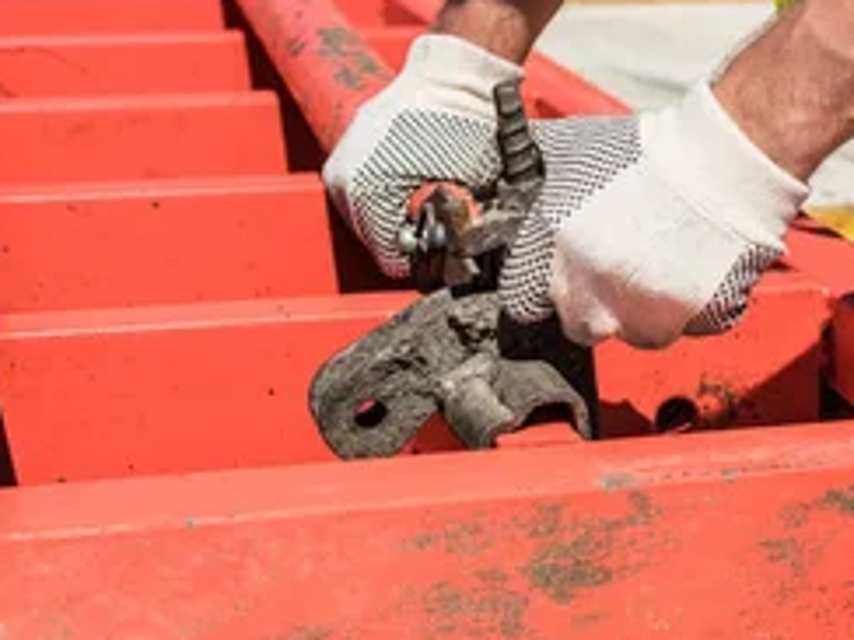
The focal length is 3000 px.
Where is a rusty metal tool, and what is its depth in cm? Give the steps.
Pixel: (460, 326)
Opposite edges: (397, 452), (516, 82)
Size in the image = √((516 − 397)² + (452 − 82)²) = 389 px
Physical size ≈ 20.5 cm
Distance = focal length × physical size / size in the image = 3000 × 20.5 / 389 = 158.1 cm
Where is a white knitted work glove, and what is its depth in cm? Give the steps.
Pixel: (649, 225)
Opposite edges: (505, 292), (782, 169)
Size in the image = √((782 − 505)² + (292 − 169)²) = 303 px
Physical size ≈ 14.9 cm
Distance = focal length × physical size / size in the image = 3000 × 14.9 / 303 = 147.5 cm
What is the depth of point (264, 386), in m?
1.663
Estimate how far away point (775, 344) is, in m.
1.747
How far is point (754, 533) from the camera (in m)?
1.480
